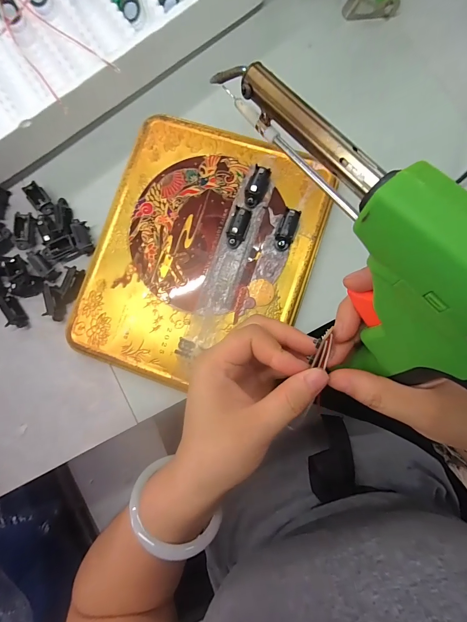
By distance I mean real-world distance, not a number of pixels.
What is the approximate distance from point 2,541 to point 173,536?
2.449ft

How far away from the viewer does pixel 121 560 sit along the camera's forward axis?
251 mm

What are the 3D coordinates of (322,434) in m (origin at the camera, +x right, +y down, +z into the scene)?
(0.096, 0.133, 0.337)

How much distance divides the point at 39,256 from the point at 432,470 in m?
0.471

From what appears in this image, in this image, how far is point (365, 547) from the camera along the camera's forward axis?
21.5 centimetres

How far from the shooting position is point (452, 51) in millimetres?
288

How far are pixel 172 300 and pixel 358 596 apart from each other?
0.246 m

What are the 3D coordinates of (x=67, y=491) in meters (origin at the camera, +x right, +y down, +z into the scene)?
(-0.427, 0.463, 0.784)

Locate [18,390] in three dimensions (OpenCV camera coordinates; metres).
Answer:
(-0.208, 0.076, 0.294)

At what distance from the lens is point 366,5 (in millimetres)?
297

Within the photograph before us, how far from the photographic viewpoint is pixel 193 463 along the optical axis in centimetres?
17.3

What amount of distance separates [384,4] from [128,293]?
0.359 meters

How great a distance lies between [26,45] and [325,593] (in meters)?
0.537

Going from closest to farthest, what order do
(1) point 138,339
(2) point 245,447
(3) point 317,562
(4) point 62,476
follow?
(2) point 245,447, (3) point 317,562, (1) point 138,339, (4) point 62,476

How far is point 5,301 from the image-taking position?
0.958 feet

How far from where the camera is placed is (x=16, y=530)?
0.686 metres

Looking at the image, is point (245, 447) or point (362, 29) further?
point (362, 29)

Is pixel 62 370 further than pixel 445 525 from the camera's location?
Yes

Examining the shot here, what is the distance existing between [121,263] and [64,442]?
0.178 metres

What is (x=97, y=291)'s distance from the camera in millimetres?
283

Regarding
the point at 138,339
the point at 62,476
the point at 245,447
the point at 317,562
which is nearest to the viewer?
the point at 245,447

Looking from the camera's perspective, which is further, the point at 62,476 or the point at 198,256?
the point at 62,476

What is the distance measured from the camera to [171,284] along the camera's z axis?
10.98 inches
